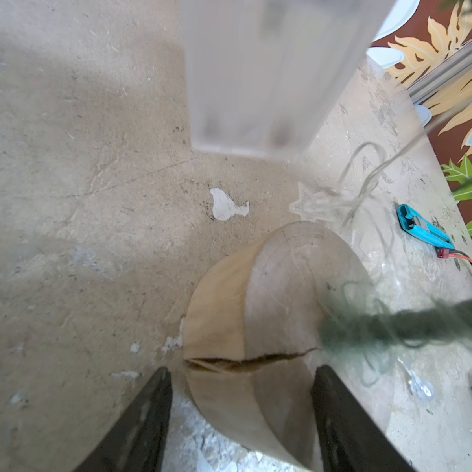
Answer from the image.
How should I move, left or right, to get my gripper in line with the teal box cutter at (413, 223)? Right.
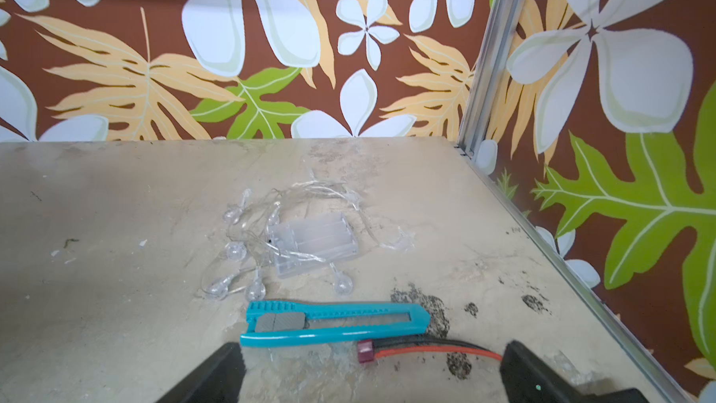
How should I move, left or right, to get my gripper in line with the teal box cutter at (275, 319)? Left.
